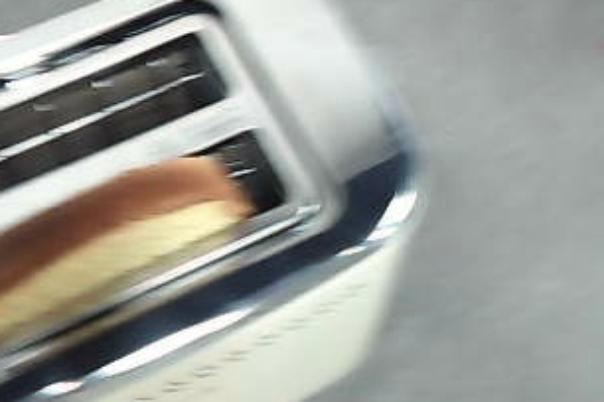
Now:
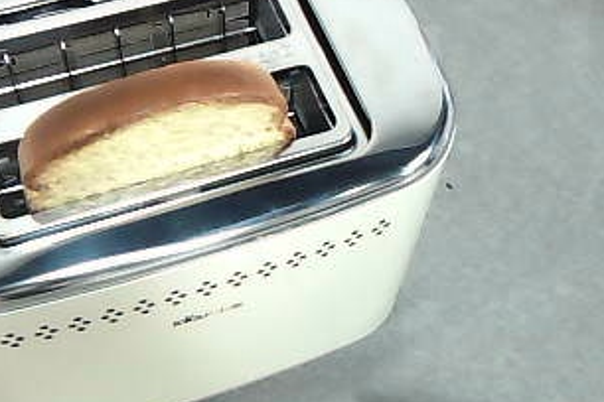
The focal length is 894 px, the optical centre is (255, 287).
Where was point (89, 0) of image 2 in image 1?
[9, 79]
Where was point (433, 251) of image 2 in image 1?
[409, 261]
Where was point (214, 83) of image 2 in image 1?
[151, 195]
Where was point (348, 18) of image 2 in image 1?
[291, 69]
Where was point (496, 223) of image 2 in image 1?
[471, 222]
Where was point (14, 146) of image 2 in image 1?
out of view
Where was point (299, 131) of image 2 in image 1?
[253, 203]
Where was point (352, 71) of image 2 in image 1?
[303, 129]
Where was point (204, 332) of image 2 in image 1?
out of view
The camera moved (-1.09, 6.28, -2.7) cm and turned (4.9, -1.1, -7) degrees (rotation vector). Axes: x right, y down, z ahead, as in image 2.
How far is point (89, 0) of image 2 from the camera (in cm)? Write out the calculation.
Match in image 1: (9, 79)
Lens distortion: small
Corrected for the turn = (9, 79) rotated by (-4.9, 1.1, 7) degrees = (53, 132)
Parallax in y = 132 − 0 = 132 px
Pixels from centre = 132 − 287 = -155 px
Depth = (focal length × move down − pixels from centre × move ahead) / parallax = (894 × 6.28 − (-155) × (-2.7)) / 132 = (5614.32 − 418.5) / 132 = 5195.82 / 132 = 39.4 cm
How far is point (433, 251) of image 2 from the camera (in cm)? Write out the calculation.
Match in image 1: (409, 261)
Lens distortion: small
Corrected for the turn = (409, 261) rotated by (-4.9, 1.1, 7) degrees = (424, 358)
Parallax in y = 358 − 251 = 107 px
Pixels from centre = 358 − 287 = 71 px
Depth = (focal length × move down − pixels from centre × move ahead) / parallax = (894 × 6.28 − 71 × (-2.7)) / 107 = (5614.32 − (-191.7)) / 107 = 5806.02 / 107 = 54.3 cm
